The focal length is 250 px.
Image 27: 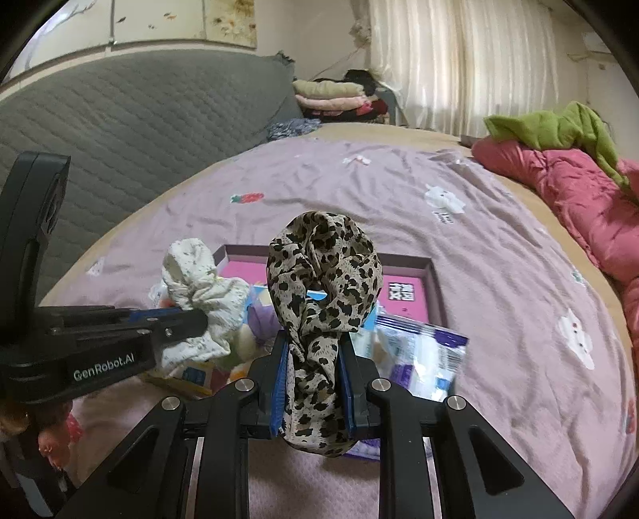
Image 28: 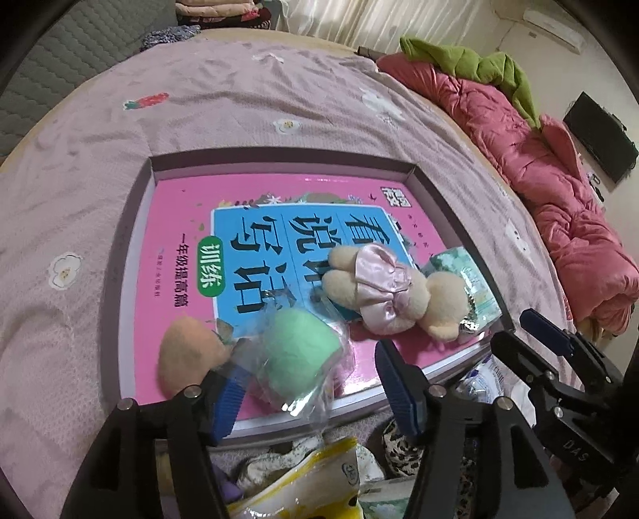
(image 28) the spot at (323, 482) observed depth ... 87 millimeters
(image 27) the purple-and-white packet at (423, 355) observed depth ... 142 millimeters
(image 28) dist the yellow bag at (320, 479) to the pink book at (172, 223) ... 198 millimeters
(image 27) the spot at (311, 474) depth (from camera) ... 141 millimeters
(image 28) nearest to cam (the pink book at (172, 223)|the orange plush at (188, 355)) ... the orange plush
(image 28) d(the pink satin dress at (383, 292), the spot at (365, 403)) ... 68 millimeters
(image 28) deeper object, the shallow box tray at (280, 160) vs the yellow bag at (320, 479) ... the shallow box tray
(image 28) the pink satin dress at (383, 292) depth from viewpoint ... 149 millimeters
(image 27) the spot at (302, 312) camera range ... 108 millimeters
